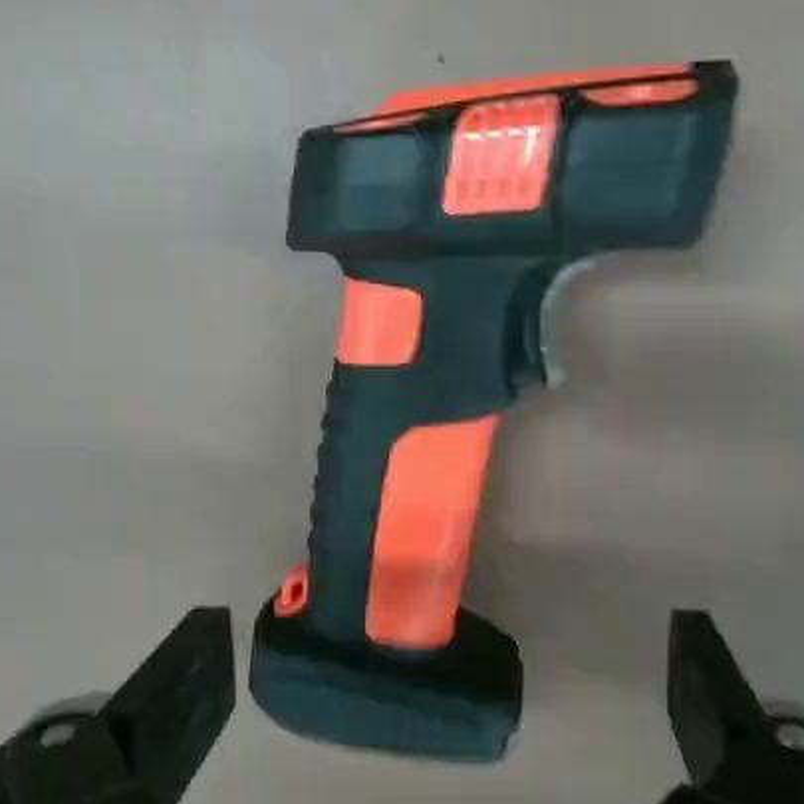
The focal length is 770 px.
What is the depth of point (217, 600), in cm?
24.1
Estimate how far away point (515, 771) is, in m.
0.246
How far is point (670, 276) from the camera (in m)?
0.224
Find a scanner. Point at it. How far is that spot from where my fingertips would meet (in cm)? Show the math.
Where the fingertips would meet: at (455, 624), depth ≈ 15.6 cm
Scanner: at (433, 384), depth ≈ 17.8 cm
Ahead = object depth − fingertip depth = 17.8 − 15.6 = 2.2 cm
Right of the fingertips ≈ -0.6 cm
Down from the fingertips ≈ -4.8 cm
Distance = √(ahead² + right² + down²) = √(2.2² + (-0.6)² + (-4.8)²) = 5.3 cm
